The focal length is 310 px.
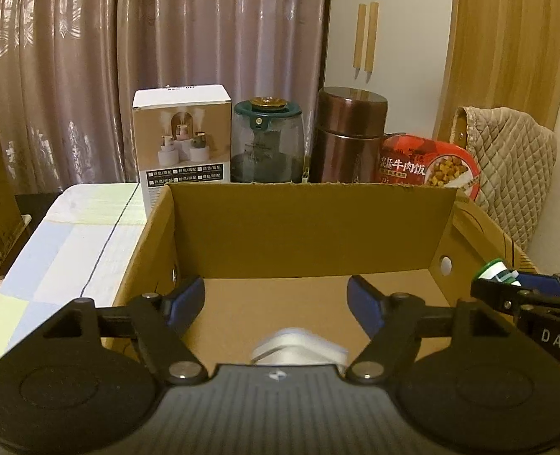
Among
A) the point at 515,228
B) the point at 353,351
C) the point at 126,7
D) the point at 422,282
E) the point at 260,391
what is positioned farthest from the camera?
the point at 126,7

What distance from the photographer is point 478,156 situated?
0.562 meters

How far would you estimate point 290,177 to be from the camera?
47.0cm

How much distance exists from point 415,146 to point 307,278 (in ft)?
1.003

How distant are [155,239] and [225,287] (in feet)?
0.442

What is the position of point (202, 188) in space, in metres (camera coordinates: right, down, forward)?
(-0.076, -0.038, 0.300)

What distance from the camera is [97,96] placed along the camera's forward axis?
3.578 feet

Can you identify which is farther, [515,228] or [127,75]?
[127,75]

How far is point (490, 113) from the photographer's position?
52.7 centimetres

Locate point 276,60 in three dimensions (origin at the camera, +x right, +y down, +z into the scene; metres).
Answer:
(-0.016, -0.676, 1.146)

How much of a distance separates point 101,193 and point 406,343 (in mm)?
577

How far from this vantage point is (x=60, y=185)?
132.4 cm

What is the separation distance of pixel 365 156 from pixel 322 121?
0.081 metres

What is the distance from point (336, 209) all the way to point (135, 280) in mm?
214

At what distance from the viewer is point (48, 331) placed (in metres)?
0.067

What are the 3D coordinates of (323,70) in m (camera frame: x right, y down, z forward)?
(0.186, -0.667, 1.206)

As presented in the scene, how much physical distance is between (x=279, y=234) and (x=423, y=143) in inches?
12.92

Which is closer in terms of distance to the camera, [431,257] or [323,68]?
[431,257]

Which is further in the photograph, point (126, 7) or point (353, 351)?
point (126, 7)

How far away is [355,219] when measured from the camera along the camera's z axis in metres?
0.339

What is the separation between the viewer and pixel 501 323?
71 millimetres

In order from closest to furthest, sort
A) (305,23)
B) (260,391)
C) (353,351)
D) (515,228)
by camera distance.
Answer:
1. (260,391)
2. (353,351)
3. (515,228)
4. (305,23)

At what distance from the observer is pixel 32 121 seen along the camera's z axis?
105.5cm
